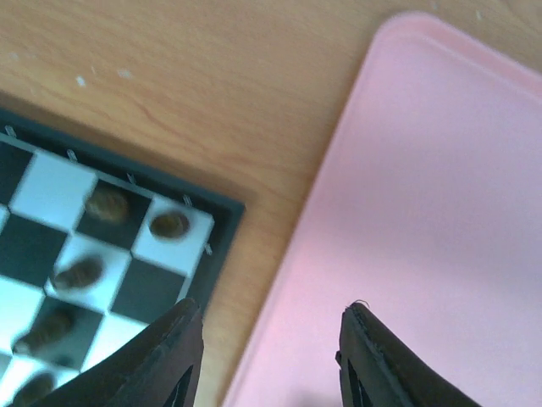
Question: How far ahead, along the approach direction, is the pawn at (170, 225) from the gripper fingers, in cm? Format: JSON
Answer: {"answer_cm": 5.5}

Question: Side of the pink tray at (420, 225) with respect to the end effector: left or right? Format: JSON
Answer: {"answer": "right"}

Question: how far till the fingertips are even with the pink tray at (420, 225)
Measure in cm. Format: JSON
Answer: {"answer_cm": 11.7}

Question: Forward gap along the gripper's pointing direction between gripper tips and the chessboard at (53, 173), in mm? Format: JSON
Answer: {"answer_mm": 85}

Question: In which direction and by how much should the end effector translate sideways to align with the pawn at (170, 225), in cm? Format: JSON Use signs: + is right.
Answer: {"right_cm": -4.6}

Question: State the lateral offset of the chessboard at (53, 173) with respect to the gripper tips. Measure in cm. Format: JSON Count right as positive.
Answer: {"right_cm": -11.4}

